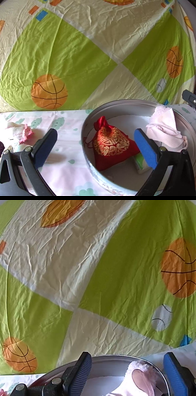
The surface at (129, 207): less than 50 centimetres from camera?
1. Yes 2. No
1
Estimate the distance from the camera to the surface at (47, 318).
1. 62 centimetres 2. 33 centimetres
2
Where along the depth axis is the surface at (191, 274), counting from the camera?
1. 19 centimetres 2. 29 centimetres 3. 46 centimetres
2
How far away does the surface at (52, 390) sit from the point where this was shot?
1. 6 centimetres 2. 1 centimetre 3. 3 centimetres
1
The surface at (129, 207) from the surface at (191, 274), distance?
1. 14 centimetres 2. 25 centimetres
2
